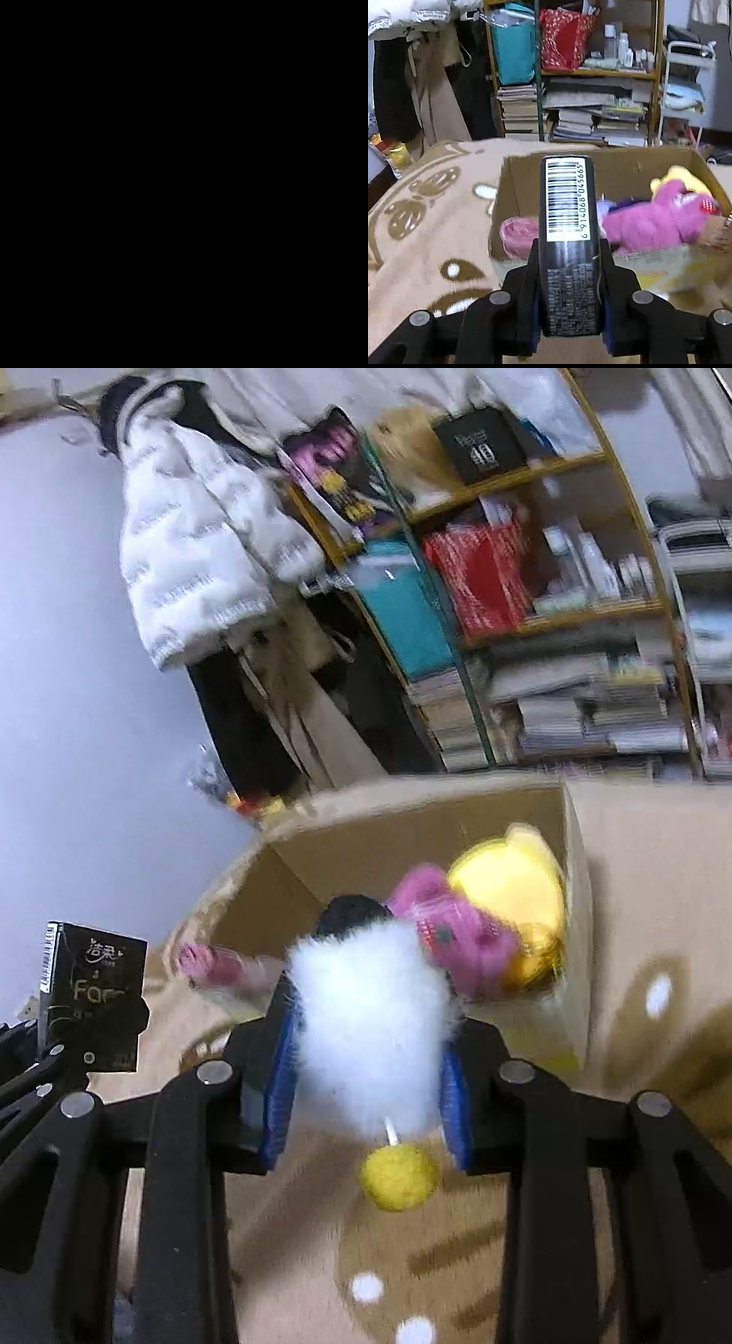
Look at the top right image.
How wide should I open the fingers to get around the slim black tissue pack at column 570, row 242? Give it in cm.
1.9 centimetres
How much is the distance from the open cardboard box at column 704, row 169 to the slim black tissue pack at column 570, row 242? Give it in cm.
27.1 centimetres
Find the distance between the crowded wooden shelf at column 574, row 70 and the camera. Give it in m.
0.991 metres
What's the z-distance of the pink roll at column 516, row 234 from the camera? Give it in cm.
18.8 centimetres
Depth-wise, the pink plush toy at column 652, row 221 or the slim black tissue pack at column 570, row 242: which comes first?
the slim black tissue pack
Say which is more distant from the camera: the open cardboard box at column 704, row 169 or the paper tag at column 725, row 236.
the open cardboard box
